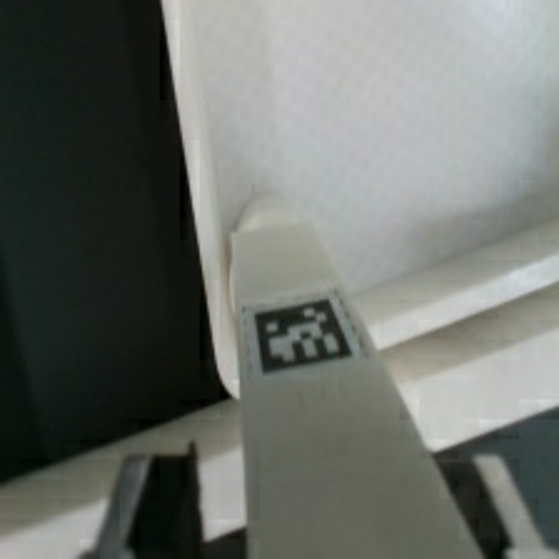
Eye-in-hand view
I need the actual distance from the point at 335,235 to the point at 180,208, not the on-screen one. Use cm.

7cm

What is the distance between the camera and the point at 180,208? Use cm.

18cm

does the point at 53,373 exceed 8cm in distance from the camera

yep

Give me the direct distance from the point at 283,213 to the point at 138,215. Use cm.

6cm

Please determine how far apart the point at 445,61 and the point at 510,403 are. Use cm.

9cm

Need depth of the point at 138,215 from the camera. Use cm.

18cm

I want to know how far the point at 445,61 is from the camera. Use cm.

17cm

